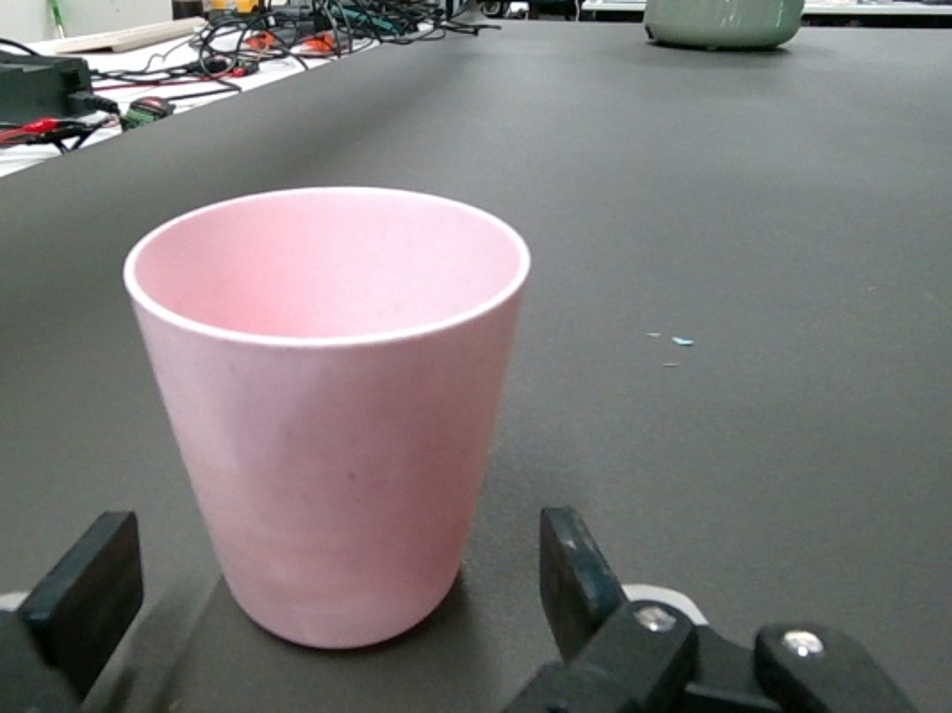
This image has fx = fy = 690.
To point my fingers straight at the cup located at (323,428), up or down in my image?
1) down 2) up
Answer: 2
